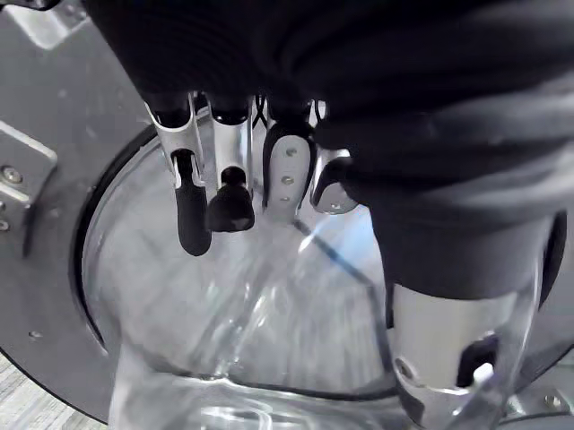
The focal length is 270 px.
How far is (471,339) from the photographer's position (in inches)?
2.63

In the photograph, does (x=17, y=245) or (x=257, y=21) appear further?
(x=17, y=245)

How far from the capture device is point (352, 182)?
7.1cm

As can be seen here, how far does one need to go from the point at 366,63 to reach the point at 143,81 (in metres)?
0.056

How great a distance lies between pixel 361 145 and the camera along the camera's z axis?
64mm

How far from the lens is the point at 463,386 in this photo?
0.071 meters

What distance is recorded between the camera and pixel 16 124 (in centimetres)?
16.9

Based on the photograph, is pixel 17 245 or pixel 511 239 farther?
pixel 17 245

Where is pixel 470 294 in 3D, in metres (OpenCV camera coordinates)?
(0.042, 0.017, 0.064)

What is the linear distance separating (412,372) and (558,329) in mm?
269

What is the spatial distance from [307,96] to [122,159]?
0.552 feet

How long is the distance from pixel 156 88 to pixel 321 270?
0.154 meters

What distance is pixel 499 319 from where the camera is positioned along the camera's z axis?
0.222 feet

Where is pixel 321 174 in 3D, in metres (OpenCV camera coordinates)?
(0.012, -0.021, 0.117)

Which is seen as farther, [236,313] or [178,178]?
[236,313]

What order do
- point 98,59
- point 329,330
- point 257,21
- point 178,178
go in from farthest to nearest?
1. point 329,330
2. point 98,59
3. point 178,178
4. point 257,21

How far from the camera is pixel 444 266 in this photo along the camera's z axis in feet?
0.201

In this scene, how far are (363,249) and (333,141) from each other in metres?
0.128

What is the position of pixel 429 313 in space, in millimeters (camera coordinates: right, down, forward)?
(31, 21, 63)

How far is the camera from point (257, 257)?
18.9 cm

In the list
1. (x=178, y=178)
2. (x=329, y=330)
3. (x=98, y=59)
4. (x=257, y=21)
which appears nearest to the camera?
(x=257, y=21)

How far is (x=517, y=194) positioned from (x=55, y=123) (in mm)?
238

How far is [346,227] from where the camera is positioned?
183mm
